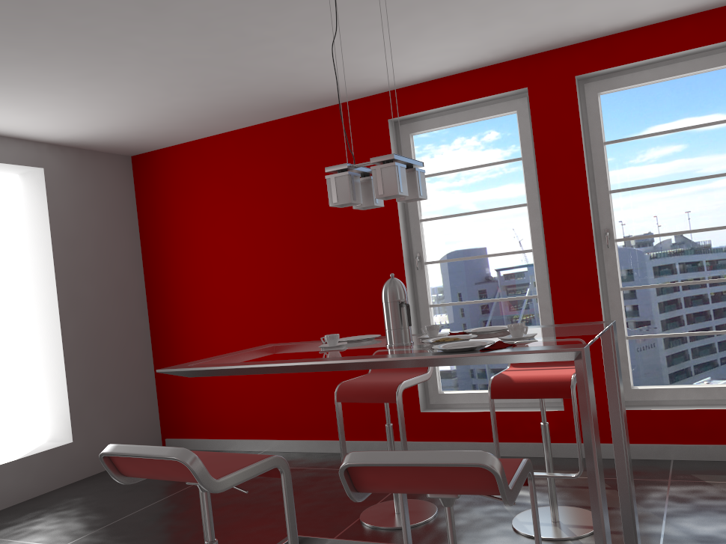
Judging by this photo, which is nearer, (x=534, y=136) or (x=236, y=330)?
(x=534, y=136)

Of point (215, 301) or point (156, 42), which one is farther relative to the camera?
point (215, 301)

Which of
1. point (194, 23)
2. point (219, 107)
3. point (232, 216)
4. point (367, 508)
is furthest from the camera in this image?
point (232, 216)

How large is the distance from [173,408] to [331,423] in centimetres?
158

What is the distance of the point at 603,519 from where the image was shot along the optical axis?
6.38ft

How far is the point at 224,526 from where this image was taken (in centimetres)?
369

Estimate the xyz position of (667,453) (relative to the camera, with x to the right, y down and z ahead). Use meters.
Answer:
(1.83, 1.09, 3.98)

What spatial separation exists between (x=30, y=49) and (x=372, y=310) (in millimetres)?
2703

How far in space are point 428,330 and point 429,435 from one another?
218cm

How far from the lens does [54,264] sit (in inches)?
200

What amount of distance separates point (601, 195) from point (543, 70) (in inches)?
34.7

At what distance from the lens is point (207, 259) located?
18.2 ft

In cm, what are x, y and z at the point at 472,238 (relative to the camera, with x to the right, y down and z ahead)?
(76, -23, 463)

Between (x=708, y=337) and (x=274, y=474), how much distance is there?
2.97m

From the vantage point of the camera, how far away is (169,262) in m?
5.73

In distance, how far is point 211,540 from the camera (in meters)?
2.13

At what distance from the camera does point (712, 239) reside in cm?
395

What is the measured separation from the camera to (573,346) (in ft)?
6.62

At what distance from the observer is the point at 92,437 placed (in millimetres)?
5213

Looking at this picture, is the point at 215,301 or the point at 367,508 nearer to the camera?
the point at 367,508

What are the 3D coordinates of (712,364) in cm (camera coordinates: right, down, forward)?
(210, 55, 398)

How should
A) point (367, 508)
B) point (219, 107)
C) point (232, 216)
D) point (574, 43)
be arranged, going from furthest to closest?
point (232, 216) > point (219, 107) > point (574, 43) > point (367, 508)

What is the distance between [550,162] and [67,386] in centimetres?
388
